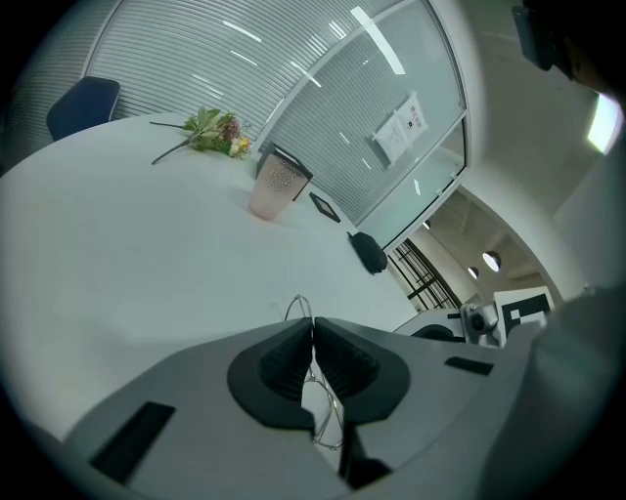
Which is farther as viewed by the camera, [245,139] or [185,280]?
[245,139]

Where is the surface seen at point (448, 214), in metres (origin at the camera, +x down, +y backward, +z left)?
(-1.081, -3.675, -4.363)

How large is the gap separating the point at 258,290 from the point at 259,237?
0.089 m

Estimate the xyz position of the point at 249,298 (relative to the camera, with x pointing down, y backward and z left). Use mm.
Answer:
(50, -136, 62)

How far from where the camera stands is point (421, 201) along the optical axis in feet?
5.248

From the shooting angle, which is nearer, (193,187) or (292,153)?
(193,187)

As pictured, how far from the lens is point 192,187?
0.601 feet

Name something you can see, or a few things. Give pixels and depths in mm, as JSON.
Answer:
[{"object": "pink cup", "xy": [276, 188], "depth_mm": 216}]

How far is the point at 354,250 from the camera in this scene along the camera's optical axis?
0.470 m

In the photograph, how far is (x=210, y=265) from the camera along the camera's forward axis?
13.1 centimetres

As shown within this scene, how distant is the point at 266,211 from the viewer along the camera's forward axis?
0.242m

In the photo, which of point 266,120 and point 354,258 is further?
point 266,120

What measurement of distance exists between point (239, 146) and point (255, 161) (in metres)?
0.122

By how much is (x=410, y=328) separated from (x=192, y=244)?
0.258 m

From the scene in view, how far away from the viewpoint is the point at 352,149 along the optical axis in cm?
83.1

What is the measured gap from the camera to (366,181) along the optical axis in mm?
1052

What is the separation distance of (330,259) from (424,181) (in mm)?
1792

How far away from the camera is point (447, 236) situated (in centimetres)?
367.5
